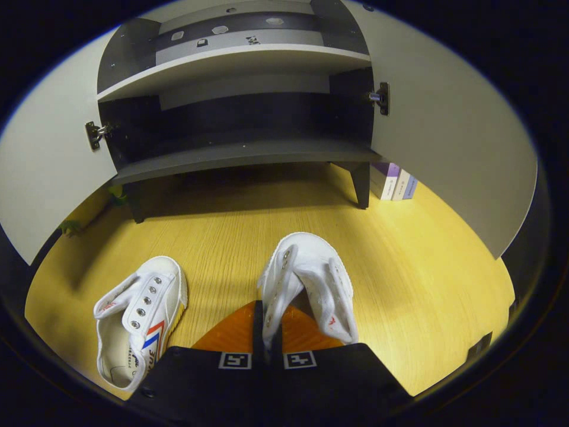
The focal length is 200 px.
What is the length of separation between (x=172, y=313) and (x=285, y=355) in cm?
15.6

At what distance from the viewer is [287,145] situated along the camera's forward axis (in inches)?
11.15

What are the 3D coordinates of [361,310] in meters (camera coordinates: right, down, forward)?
(0.096, 0.128, 0.184)

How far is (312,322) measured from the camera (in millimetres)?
104

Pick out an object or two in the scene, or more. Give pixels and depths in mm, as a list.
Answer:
- open cabinet (239, 154): 249 mm

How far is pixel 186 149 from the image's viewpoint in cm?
30.2

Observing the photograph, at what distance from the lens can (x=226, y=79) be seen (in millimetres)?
374

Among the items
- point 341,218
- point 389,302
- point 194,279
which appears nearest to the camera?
point 389,302

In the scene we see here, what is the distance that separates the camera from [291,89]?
0.417 m

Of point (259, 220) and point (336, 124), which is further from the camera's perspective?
point (336, 124)

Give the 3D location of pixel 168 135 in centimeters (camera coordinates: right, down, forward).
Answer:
(-34.1, -27.2, 44.5)

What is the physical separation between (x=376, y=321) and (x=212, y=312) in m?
0.196

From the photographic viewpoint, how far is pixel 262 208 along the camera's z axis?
353 millimetres

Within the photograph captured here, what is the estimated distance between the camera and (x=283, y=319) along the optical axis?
0.353ft

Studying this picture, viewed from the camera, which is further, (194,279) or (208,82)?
(208,82)

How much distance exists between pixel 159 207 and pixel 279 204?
0.271m

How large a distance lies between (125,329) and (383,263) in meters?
0.320

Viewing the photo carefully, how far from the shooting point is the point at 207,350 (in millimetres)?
65
